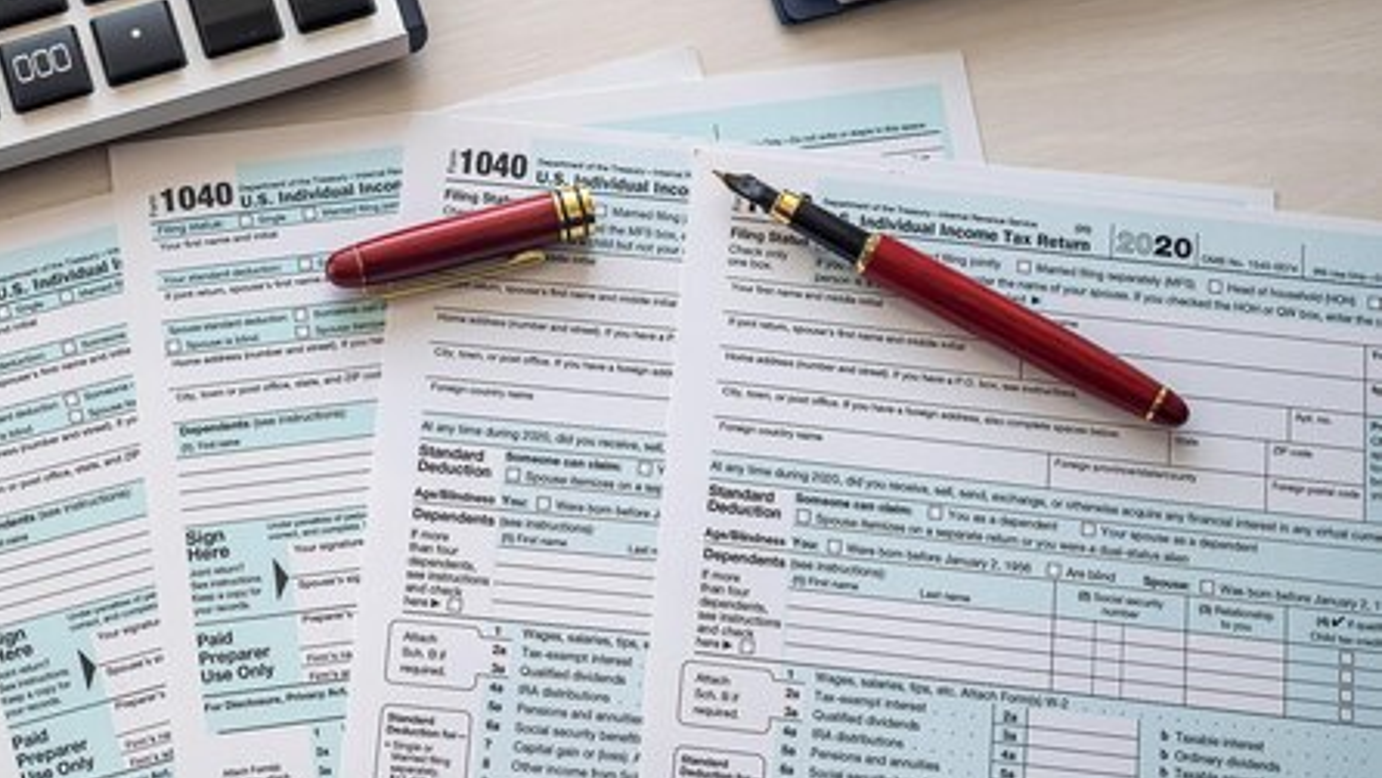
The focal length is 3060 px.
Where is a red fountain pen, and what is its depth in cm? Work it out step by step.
Location: (971, 302)
Edge pixels: (723, 172), (1182, 419)
Size in pixels = sqrt((1182 - 723)^2 + (419 - 172)^2) = 521 px
Actual size ≈ 12.5 cm
Distance = focal length * actual size / size in pixels = 3060 * 12.5 / 521 = 73.4 cm
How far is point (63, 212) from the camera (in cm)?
75.5
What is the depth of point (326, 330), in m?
0.749
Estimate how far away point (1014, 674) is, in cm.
73.1
